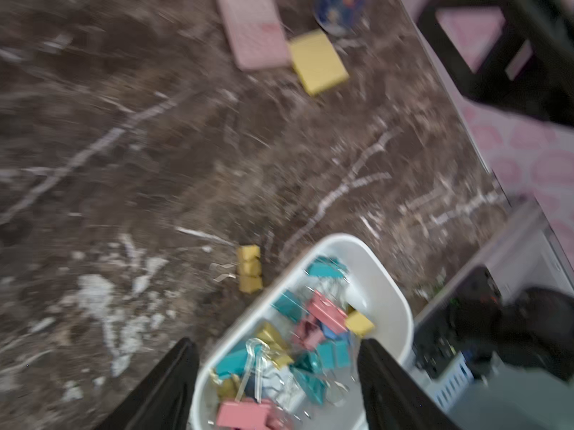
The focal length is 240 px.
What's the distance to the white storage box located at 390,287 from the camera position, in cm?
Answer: The estimated depth of the white storage box located at 390,287 from the camera is 30.1 cm.
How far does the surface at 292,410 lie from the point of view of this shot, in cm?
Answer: The range from the camera to the surface at 292,410 is 29.8 cm.
